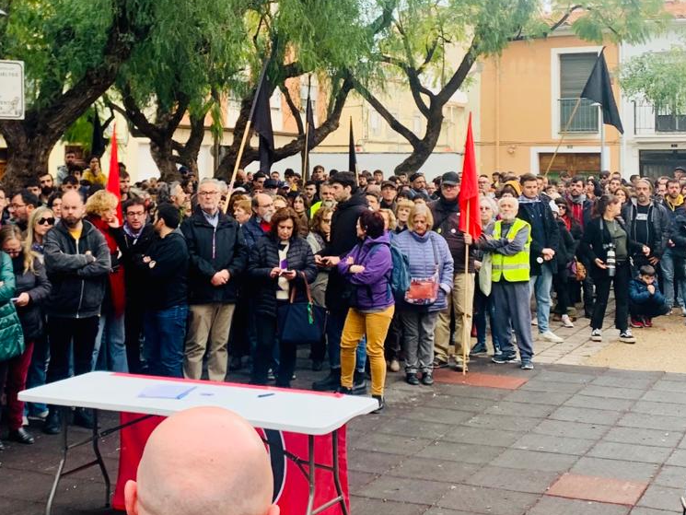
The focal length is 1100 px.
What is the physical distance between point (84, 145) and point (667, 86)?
60.4 ft

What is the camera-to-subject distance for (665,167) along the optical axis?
146ft

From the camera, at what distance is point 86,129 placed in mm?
28944

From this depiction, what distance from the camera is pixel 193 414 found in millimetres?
1710

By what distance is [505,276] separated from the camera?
39.7ft

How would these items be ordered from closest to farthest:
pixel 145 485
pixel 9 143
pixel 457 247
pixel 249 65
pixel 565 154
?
1. pixel 145 485
2. pixel 457 247
3. pixel 9 143
4. pixel 249 65
5. pixel 565 154

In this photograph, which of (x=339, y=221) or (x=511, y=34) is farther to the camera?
(x=511, y=34)

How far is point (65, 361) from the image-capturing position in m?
9.06

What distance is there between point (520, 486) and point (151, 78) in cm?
1221

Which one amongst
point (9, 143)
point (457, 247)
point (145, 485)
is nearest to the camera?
point (145, 485)

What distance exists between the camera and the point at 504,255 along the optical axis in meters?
12.1

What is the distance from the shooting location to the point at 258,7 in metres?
18.1

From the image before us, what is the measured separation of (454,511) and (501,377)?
4951 mm

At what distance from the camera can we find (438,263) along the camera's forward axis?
35.4 ft

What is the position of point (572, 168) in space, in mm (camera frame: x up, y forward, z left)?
(3641, 44931, -9133)

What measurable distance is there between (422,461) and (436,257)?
318 cm

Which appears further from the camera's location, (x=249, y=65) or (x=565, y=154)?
(x=565, y=154)

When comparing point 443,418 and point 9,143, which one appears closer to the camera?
point 443,418

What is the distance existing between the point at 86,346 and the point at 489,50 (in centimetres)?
1528

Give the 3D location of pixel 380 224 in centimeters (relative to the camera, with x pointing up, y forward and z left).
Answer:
(30, 979, -33)

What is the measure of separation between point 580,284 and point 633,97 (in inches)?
992

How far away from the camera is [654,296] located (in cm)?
1518

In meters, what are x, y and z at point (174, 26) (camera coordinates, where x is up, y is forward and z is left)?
(3.40, 15.78, 2.48)
